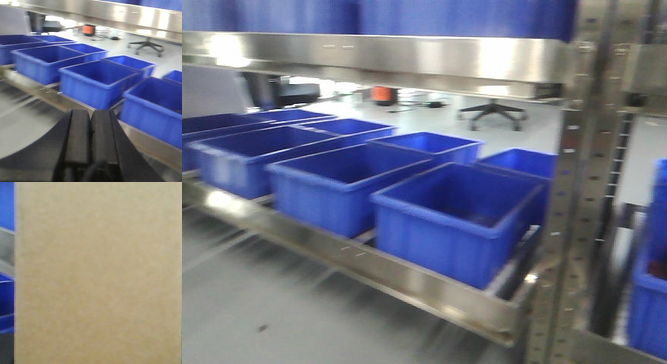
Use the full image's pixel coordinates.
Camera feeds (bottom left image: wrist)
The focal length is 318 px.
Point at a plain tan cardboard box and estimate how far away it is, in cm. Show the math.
Location: (100, 263)
Endpoints: (15, 276), (181, 276)
Apparent size = 181 - 15 = 166 px
True size ≈ 5.5 cm
Distance from the camera = focal length · true size / apparent size = 318 · 5.5 / 166 = 10.5 cm
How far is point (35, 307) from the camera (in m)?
0.097
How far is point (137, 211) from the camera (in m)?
0.100
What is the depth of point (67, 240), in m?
0.101
